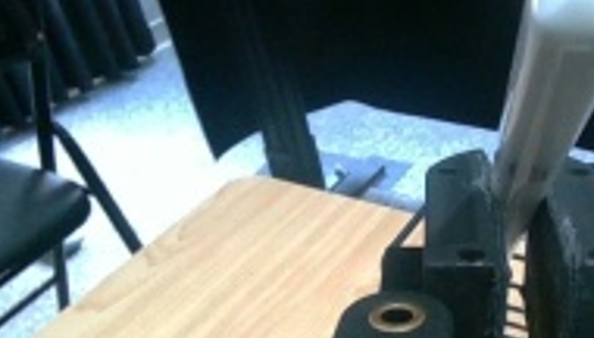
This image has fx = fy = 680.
Q1. How far are the spot at pixel (558, 14) and the spot at pixel (135, 10) from each other, in m?
A1. ~2.52 m

Q2. How far is the spot at pixel (286, 35) located from the spot at pixel (173, 204), in m?
A2. ~0.52 m

Q3. Okay, the spot at pixel (170, 336) versus the spot at pixel (558, 14): which one's closer to the camera?
A3. the spot at pixel (558, 14)

Q4. Could you work out the distance between the spot at pixel (226, 208) and the spot at pixel (170, 336), in m?
A4. ~0.13 m

Q5. Out of the spot at pixel (135, 10) and the spot at pixel (226, 208), which one is the farther away?
A5. the spot at pixel (135, 10)

Q6. Less than 1 m from the camera: is that where the spot at pixel (286, 35) is?
A6. no

Q7. the depth at the spot at pixel (173, 204), in m?
A7. ~1.74 m

Q8. Camera-to-spot at pixel (179, 201) range, in m?
A8. ~1.74 m

